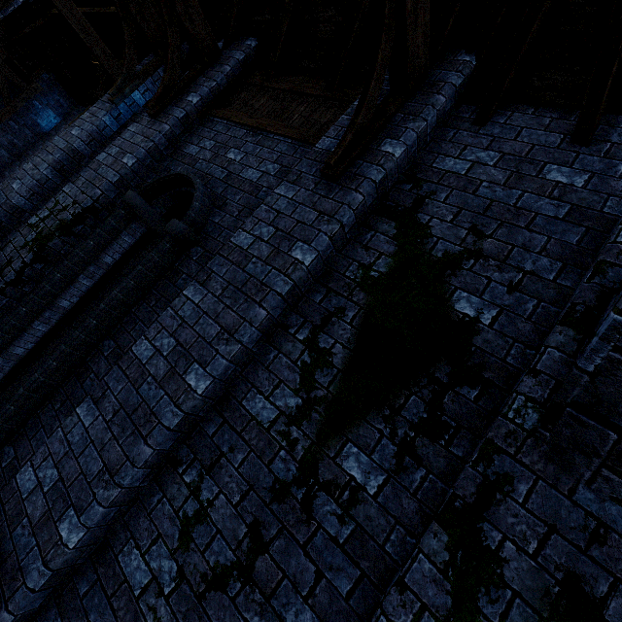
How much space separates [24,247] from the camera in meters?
4.68

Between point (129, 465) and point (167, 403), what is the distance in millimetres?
541

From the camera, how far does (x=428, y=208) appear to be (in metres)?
3.10

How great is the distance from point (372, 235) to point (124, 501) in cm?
329

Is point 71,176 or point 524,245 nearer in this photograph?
point 524,245

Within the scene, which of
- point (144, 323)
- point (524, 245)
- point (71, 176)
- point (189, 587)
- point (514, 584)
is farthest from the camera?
point (71, 176)

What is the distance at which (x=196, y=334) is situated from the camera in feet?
9.62

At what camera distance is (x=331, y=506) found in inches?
88.1

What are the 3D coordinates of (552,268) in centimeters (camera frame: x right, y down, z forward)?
(193, -34, 248)

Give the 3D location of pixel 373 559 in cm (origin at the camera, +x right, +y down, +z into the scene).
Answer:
(41, 162, 204)

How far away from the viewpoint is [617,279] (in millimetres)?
2045

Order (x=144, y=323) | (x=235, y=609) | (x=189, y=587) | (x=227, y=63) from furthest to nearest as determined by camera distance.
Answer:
(x=227, y=63) → (x=144, y=323) → (x=189, y=587) → (x=235, y=609)

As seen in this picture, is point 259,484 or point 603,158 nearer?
point 259,484

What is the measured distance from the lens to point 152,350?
3.02 meters

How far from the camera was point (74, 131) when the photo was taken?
608 centimetres

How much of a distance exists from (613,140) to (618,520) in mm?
3103

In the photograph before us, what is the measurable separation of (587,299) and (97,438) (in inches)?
157

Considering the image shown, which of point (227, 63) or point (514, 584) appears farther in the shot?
point (227, 63)

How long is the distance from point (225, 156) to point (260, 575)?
16.0 feet

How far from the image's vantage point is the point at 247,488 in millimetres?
2471

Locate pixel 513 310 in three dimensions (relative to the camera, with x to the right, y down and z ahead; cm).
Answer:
(159, 0, 244)

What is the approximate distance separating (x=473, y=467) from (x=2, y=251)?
22.2 feet

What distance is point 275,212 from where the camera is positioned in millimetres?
3330
